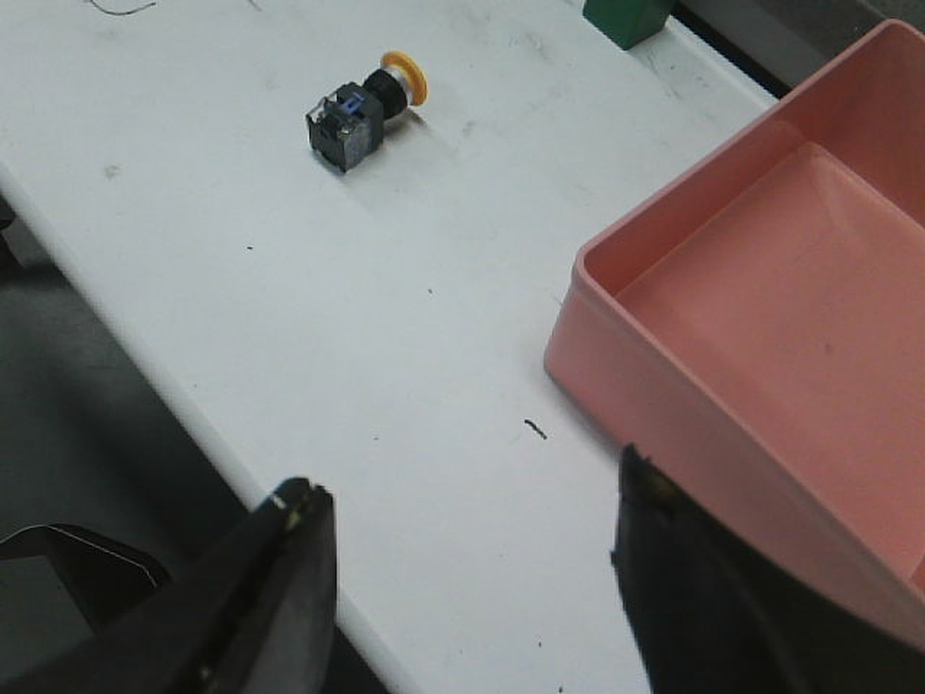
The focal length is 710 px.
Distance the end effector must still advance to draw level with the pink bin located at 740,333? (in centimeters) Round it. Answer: 31
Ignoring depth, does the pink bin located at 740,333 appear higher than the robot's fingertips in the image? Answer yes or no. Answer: yes
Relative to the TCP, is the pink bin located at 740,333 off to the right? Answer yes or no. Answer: yes
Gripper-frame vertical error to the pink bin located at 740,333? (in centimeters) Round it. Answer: down by 8
